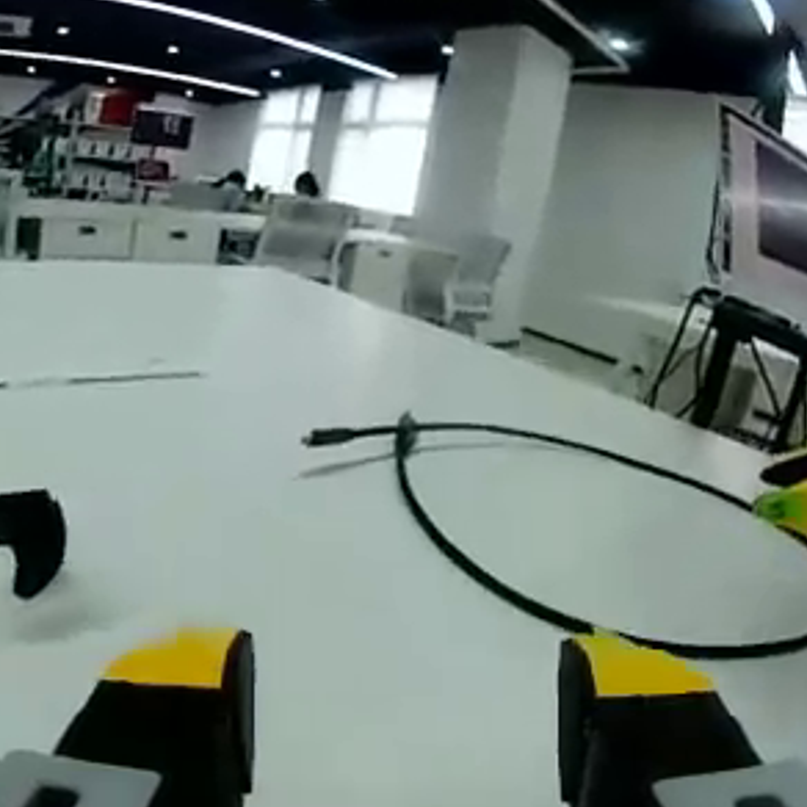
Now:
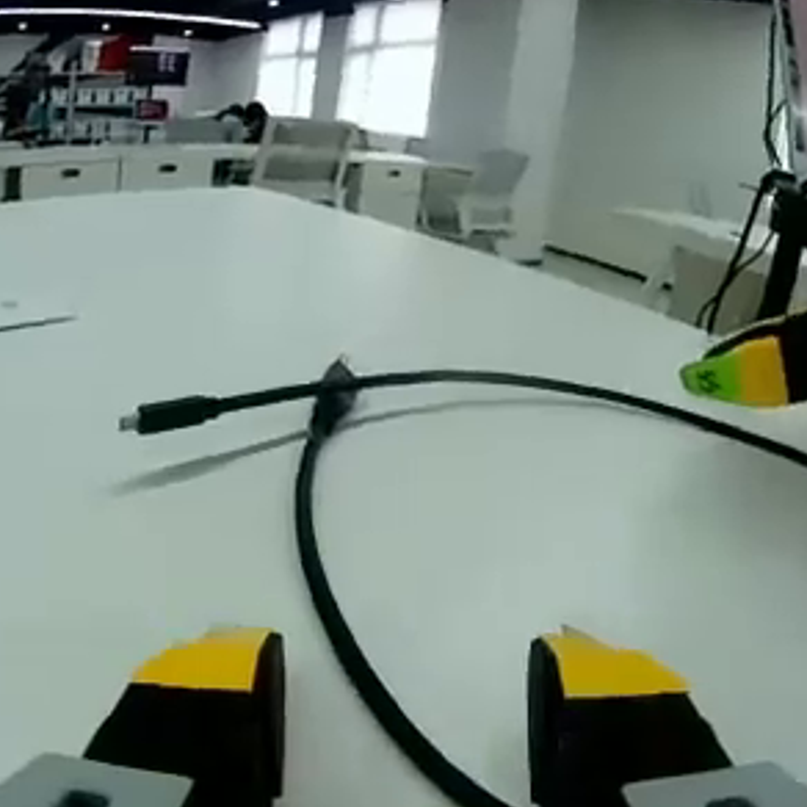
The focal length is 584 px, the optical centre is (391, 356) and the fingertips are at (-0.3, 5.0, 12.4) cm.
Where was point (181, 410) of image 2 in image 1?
[339, 433]
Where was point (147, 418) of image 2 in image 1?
[316, 438]
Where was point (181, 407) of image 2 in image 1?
[340, 432]
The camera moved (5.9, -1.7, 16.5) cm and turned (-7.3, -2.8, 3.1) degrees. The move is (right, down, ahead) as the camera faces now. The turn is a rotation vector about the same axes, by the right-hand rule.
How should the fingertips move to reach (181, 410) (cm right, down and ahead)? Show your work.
Match in image 1: (339, 433)
Lens distortion: small
Without the rotation = (339, 433) rotated by (7.3, 2.8, -3.1) degrees = (370, 360)
Shift in x = 370 - 181 = 189 px
Pixels from centre = 370 - 391 = -21 px
Depth = (focal length × move right - pixels from centre × move ahead) / shift = (584 × 5.9 - (-21) × 16.5) / 189 = (3445.6 - (-346.5)) / 189 = 3792.1 / 189 = 20.1 cm
Right of the camera ≈ -7.6 cm
Down from the camera ≈ 2.0 cm
From the fingertips = (right, down, depth) - fingertips = (-7.6, 2.0, 20.1) - (-0.3, 5.0, 12.4) = (-7.3, -3.0, 7.7) cm
Between the fingers? no
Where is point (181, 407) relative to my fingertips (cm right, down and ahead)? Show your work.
Match in image 1: (340, 432)
Lens distortion: small
Without the rotation = (340, 432) rotated by (7.3, 2.8, -3.1) degrees = (371, 359)
Shift in x = 371 - 181 = 190 px
Pixels from centre = 371 - 391 = -20 px
Depth = (focal length × move right - pixels from centre × move ahead) / shift = (584 × 5.9 - (-20) × 16.5) / 190 = (3445.6 - (-330)) / 190 = 3775.6 / 190 = 19.9 cm
Right of the camera ≈ -7.6 cm
Down from the camera ≈ 1.8 cm
From the fingertips = (right, down, depth) - fingertips = (-7.6, 1.8, 19.9) - (-0.3, 5.0, 12.4) = (-7.3, -3.2, 7.5) cm
Between the fingers? no
